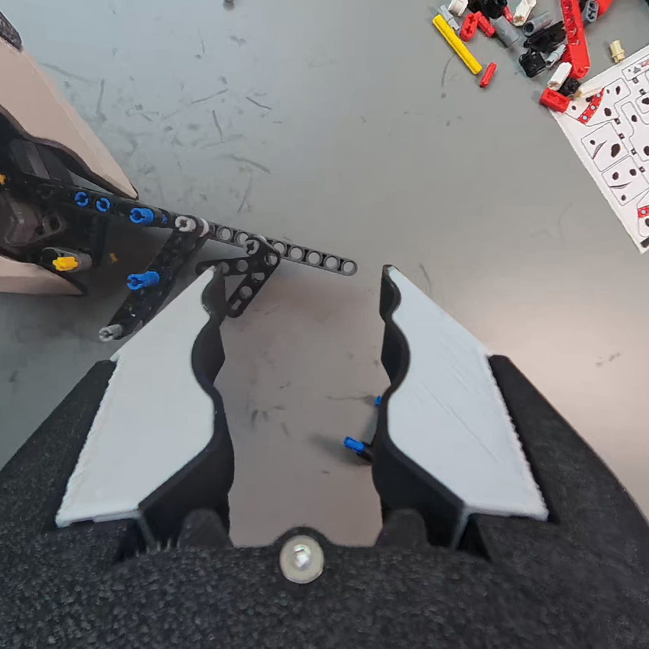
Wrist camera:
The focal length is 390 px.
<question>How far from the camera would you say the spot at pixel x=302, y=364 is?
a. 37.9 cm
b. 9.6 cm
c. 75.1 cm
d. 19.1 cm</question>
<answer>d</answer>
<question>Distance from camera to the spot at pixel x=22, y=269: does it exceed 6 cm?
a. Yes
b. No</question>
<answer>a</answer>
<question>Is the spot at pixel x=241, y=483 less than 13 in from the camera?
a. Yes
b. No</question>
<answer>a</answer>
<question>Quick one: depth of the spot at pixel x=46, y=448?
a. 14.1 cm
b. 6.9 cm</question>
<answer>b</answer>
